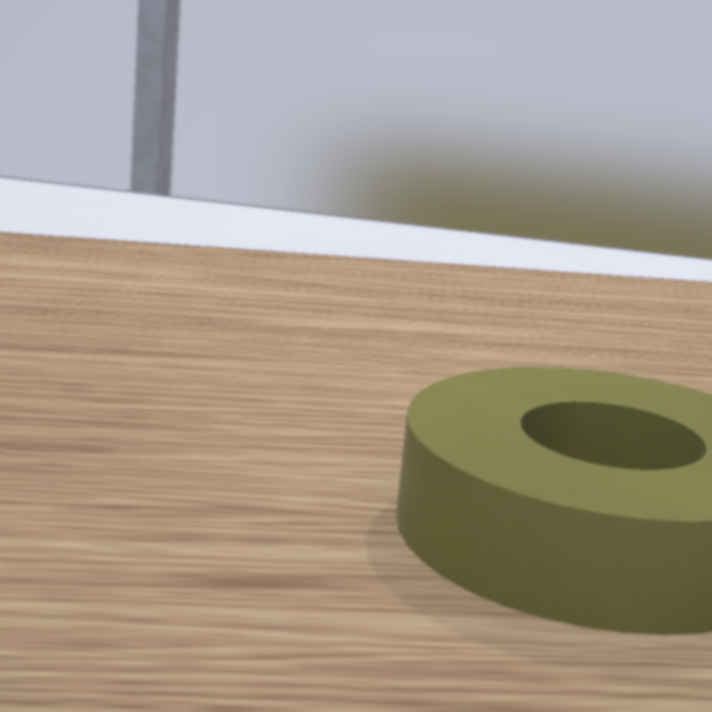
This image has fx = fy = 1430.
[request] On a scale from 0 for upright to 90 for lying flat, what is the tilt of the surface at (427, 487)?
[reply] 0 degrees
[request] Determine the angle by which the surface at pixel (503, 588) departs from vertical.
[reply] 0 degrees
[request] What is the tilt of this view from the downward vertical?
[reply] 72 degrees
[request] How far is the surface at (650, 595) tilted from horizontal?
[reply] 90 degrees
